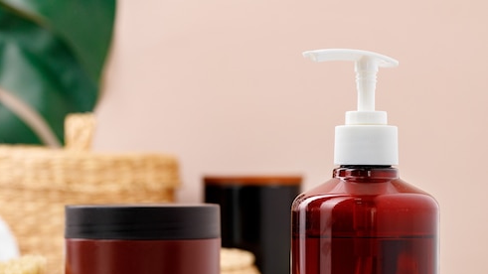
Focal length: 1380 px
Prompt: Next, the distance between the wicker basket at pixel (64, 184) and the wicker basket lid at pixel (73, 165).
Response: 1.8 cm

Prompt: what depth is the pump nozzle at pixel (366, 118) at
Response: 68.5 cm

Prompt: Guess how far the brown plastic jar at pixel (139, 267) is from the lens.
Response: 75.7 cm

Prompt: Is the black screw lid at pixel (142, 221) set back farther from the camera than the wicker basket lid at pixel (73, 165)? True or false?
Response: false

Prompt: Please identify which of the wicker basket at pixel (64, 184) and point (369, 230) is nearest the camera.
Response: point (369, 230)

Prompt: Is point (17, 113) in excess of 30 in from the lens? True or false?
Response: true

